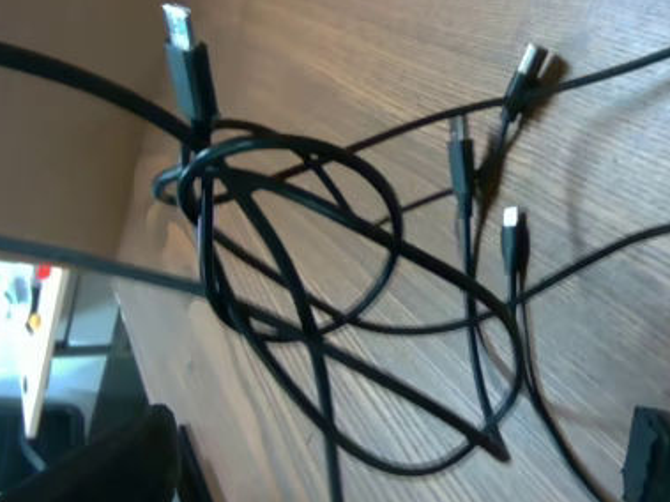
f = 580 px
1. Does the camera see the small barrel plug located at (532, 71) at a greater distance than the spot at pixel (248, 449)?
No
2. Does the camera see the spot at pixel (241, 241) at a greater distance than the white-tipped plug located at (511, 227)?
Yes
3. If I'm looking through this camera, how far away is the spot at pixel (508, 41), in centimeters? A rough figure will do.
26 cm
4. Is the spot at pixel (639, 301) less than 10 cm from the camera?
No
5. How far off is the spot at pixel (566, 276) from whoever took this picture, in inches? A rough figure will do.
9 in
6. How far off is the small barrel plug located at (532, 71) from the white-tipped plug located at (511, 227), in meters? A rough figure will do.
0.07 m
